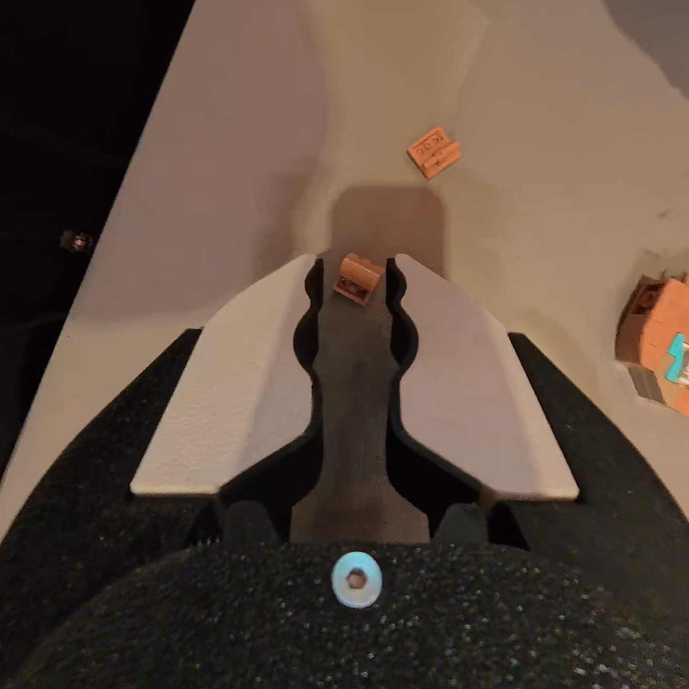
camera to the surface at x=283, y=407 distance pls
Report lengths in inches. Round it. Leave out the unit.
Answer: 3
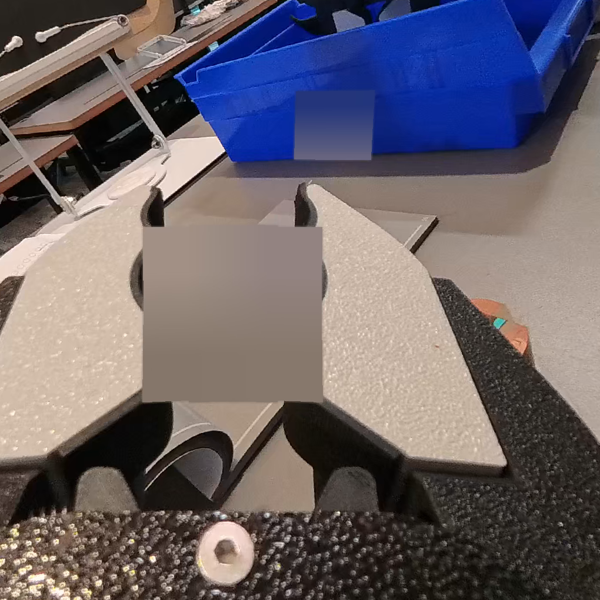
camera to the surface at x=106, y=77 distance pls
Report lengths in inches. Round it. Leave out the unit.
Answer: 78
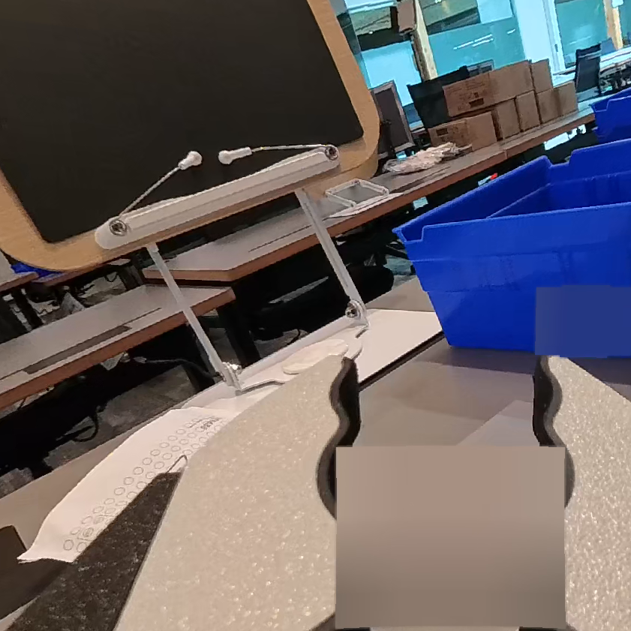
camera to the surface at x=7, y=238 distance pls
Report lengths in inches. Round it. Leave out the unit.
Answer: 20
